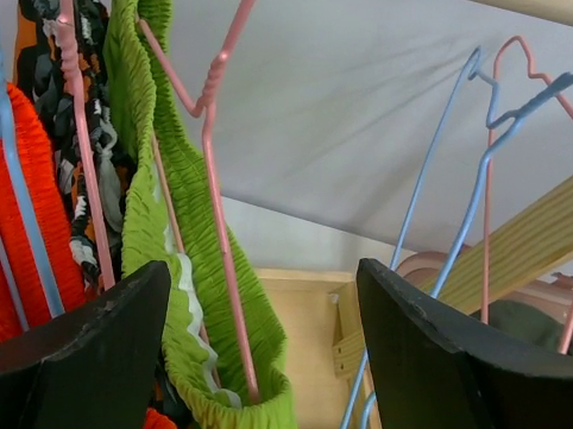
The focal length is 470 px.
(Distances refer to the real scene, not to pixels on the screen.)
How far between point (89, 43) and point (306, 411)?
0.496 metres

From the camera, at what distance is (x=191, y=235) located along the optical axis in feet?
1.168

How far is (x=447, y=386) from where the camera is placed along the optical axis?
79 millimetres

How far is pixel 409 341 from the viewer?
0.100m

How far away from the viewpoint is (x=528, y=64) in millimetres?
480

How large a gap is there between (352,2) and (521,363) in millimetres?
429

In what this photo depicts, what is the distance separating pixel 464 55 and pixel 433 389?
1.510 feet

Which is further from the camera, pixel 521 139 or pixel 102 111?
pixel 521 139

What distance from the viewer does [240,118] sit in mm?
586

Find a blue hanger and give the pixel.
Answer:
(442, 260)

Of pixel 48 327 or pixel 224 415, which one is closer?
pixel 48 327

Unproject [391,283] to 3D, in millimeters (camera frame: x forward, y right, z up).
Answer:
(121, 26, -17)

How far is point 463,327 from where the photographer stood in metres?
0.092

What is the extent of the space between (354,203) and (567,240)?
403mm

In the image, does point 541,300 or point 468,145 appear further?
point 541,300

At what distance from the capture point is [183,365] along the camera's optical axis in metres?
0.218

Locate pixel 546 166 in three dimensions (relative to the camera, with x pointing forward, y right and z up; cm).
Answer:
(60.5, 32.6, 6.1)

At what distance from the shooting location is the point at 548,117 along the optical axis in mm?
536
